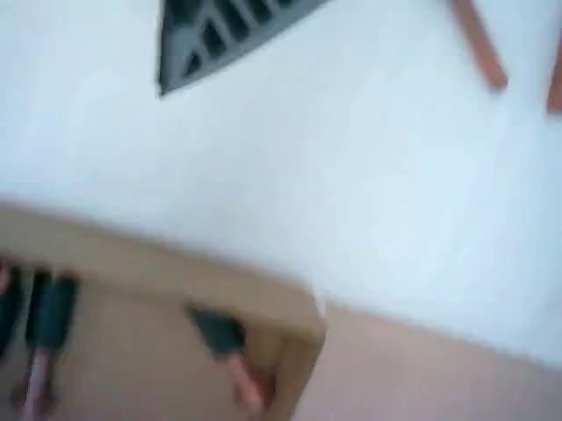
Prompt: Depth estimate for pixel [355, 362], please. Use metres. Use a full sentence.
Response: Relative to the camera, pixel [355, 362] sits at a depth of 0.311 metres.

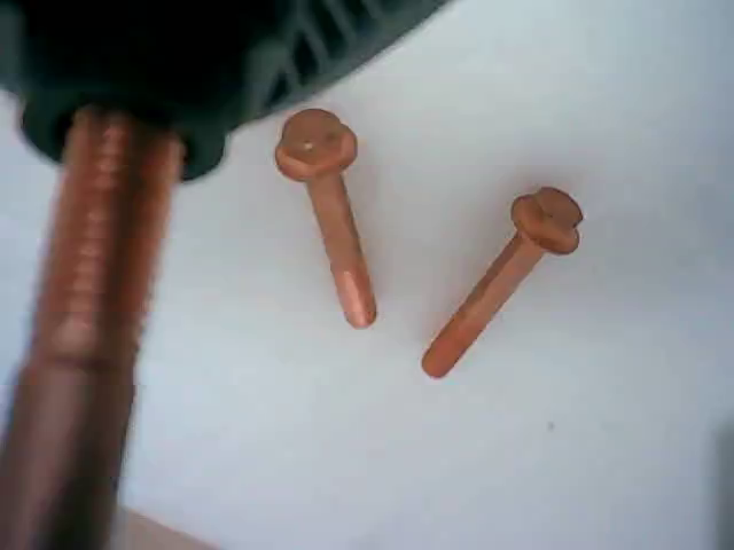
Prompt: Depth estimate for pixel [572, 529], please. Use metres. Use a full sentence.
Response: Relative to the camera, pixel [572, 529] sits at a depth of 0.213 metres.

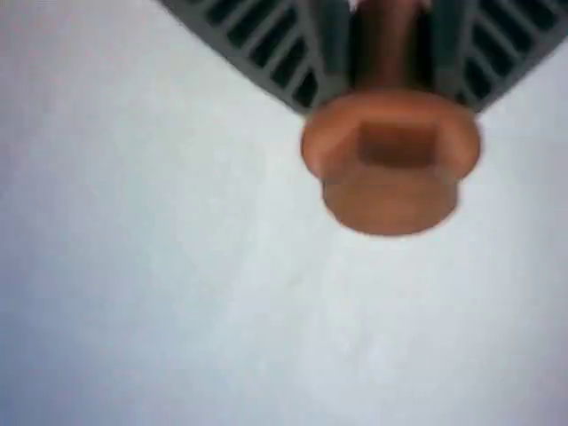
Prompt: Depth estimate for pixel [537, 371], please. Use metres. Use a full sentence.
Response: Relative to the camera, pixel [537, 371] sits at a depth of 0.229 metres.

